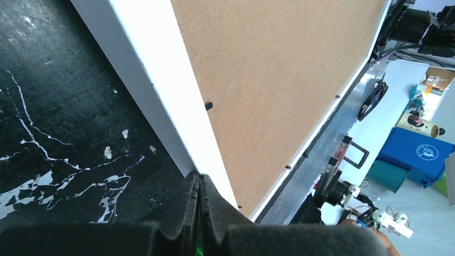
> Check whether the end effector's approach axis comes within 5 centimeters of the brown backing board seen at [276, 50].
No.
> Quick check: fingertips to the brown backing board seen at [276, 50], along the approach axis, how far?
6.7 centimeters.
